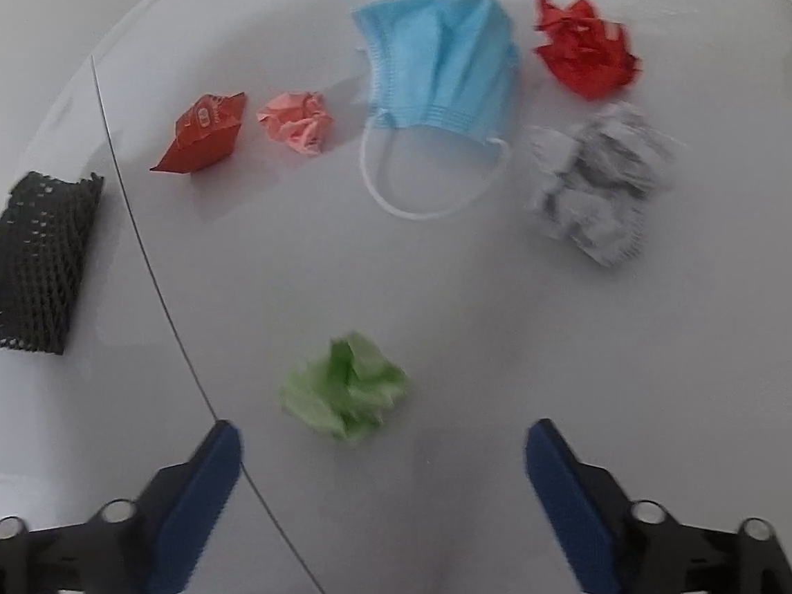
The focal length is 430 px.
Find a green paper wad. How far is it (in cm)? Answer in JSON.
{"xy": [345, 395], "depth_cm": 14.8}
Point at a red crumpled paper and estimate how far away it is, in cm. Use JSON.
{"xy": [583, 45], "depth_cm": 16.6}
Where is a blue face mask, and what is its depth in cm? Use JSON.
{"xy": [439, 63], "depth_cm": 18.4}
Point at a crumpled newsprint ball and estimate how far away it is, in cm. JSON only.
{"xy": [598, 180], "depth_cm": 14.3}
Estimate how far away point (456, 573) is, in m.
0.14
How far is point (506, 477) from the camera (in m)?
0.15
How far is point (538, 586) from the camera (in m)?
0.13
